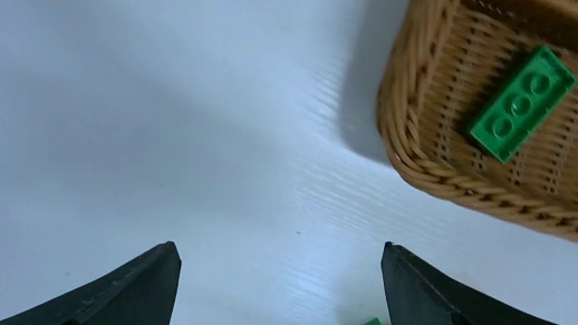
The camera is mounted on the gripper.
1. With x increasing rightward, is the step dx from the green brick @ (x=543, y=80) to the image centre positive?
No
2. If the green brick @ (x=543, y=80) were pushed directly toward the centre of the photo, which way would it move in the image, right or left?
Left
